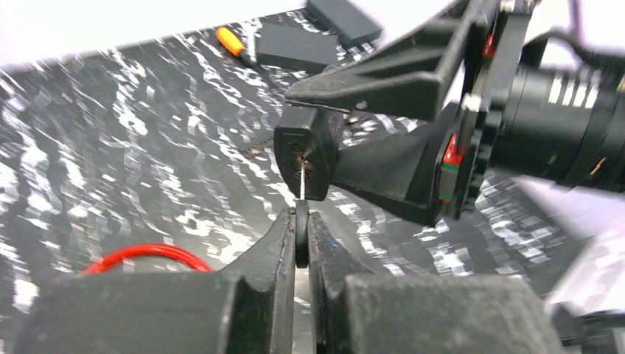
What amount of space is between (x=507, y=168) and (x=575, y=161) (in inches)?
1.06

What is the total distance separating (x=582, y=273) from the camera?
0.504 meters

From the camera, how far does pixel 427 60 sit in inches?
5.84

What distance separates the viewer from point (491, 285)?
1.31 inches

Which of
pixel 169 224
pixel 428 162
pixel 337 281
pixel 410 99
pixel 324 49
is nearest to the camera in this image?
pixel 337 281

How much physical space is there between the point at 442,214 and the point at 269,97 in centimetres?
44.3

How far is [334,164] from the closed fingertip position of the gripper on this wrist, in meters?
0.052

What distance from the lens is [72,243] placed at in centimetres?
37.4

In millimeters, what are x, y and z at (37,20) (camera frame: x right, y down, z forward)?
(-398, -236, 465)

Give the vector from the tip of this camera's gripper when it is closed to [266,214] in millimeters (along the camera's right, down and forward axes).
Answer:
(-54, 31, 296)

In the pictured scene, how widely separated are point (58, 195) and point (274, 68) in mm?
402

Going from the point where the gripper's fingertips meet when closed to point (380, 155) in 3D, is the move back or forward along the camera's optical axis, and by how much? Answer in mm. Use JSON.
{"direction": "forward", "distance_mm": 53}

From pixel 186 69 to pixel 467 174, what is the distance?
1.771ft

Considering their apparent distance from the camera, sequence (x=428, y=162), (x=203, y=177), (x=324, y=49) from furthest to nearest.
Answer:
(x=324, y=49), (x=203, y=177), (x=428, y=162)

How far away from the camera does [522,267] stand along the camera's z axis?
48.8cm

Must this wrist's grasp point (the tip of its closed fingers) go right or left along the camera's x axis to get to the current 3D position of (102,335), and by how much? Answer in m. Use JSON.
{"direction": "left", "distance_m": 0.017}

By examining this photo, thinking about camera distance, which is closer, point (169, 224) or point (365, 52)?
point (169, 224)

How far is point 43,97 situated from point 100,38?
0.140 metres

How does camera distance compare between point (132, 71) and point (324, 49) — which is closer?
point (132, 71)

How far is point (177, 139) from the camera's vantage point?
0.481 m

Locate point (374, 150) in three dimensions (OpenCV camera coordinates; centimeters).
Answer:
(4.3, -1.9, 20.6)

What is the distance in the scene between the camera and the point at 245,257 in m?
0.091

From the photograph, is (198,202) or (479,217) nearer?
(198,202)

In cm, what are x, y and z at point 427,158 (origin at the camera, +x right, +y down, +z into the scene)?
(7.4, -1.3, 19.5)

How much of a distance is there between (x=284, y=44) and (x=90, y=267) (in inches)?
19.31

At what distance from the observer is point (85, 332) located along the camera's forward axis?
30 mm

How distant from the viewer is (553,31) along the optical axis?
148 millimetres
